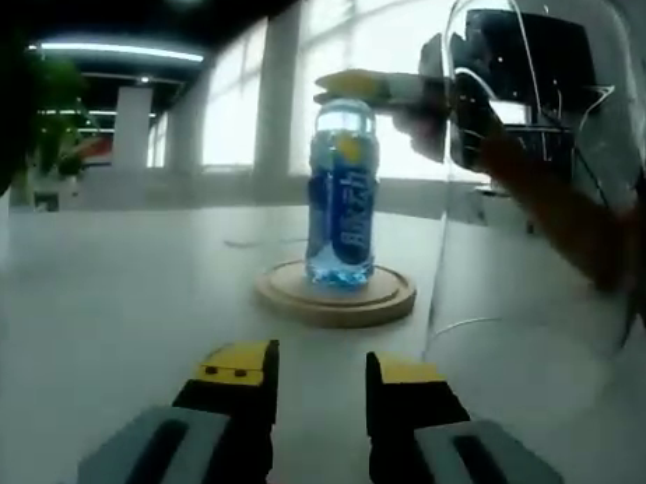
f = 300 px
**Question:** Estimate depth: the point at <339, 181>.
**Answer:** approx. 10 in

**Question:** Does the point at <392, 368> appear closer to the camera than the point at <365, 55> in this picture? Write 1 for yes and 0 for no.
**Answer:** 1

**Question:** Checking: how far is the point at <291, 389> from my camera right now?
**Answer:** approx. 6 in

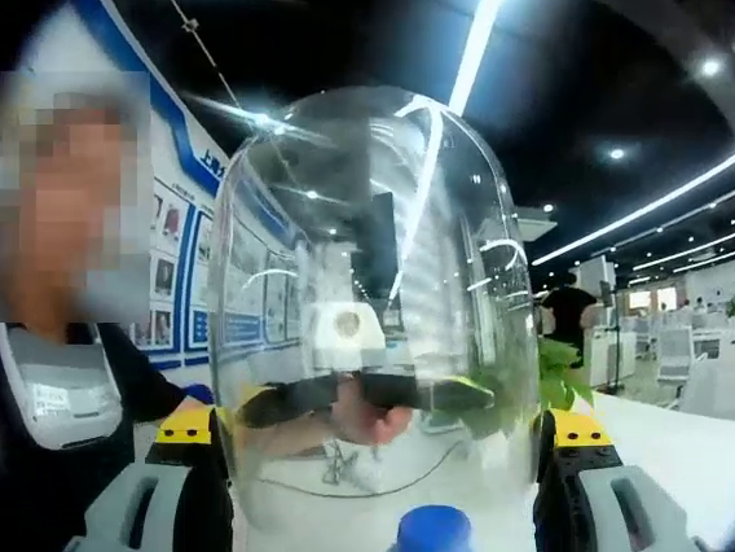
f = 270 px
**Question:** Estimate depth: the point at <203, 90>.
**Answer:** approx. 60 in

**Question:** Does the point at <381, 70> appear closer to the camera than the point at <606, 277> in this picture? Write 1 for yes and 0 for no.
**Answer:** 1

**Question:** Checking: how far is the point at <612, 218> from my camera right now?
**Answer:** approx. 106 in

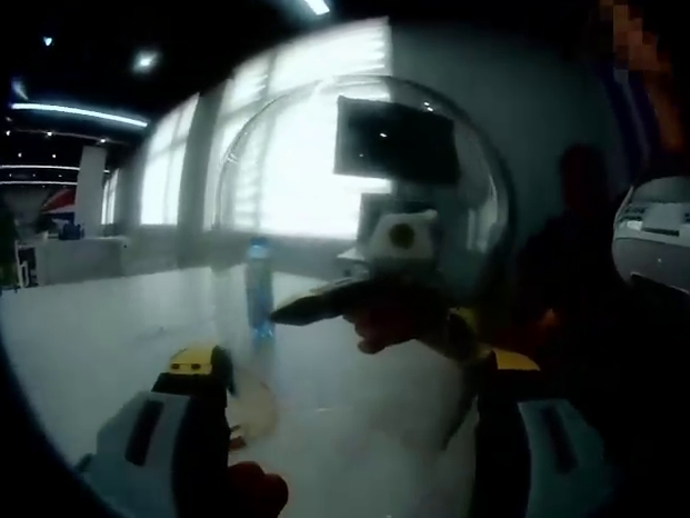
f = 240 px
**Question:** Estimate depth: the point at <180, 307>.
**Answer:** approx. 22 in

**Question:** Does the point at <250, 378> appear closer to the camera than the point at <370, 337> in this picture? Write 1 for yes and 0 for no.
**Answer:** 0

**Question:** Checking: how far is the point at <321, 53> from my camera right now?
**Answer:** approx. 54 in

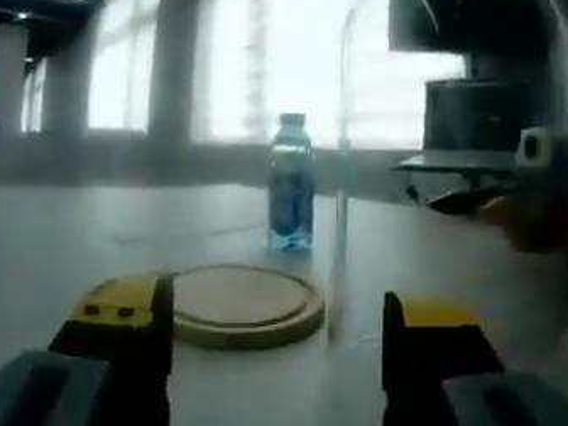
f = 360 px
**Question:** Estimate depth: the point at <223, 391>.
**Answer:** approx. 9 in

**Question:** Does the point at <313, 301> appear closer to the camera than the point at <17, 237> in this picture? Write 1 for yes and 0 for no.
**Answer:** 1

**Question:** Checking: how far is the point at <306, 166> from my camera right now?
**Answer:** approx. 21 in

